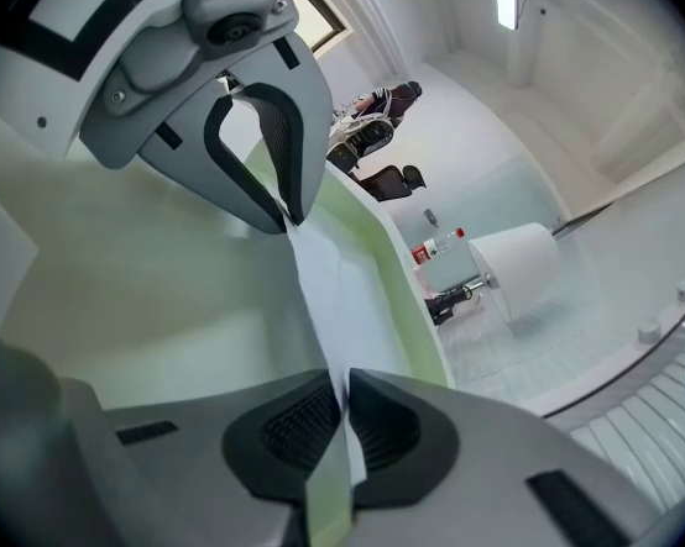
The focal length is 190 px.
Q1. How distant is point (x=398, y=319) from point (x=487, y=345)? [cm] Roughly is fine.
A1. About 31 cm.

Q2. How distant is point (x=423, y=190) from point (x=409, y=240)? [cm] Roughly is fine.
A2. About 49 cm.

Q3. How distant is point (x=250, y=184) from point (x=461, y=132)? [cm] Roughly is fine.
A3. About 220 cm.

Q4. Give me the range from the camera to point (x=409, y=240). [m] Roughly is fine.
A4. About 1.69 m.

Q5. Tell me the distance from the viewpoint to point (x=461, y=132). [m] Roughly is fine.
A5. About 1.40 m.

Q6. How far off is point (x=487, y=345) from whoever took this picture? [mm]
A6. About 355 mm.

